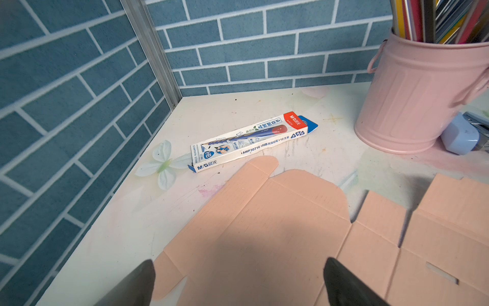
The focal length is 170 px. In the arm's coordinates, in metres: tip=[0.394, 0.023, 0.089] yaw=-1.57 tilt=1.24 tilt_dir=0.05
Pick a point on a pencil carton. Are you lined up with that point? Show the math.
Pencil carton: pixel (242, 142)
Where the gripper would land if lowered vertically: (249, 297)
Offset right in the picture ≈ -0.001 m
Offset up in the picture ≈ 0.184 m
Picture right, in the arm's axes = (cos(yaw), sin(yaw)) = (cos(-1.57), sin(-1.57)) = (0.001, -1.000)
Picture up, in the arm's axes = (-sin(yaw), cos(yaw)) = (1.000, 0.001)
Move = offset right × picture right + offset up × picture up = -0.001 × (0.001, -1.000) + 0.184 × (1.000, 0.001) = (0.184, 0.001) m
Goal = tip + move = (0.394, 0.023) + (0.184, 0.001) = (0.578, 0.024) m
Length of the move = √(0.184² + 0.001²) = 0.184 m
Lined up (within 0.02 m)? 0.184 ≥ 0.02, so no
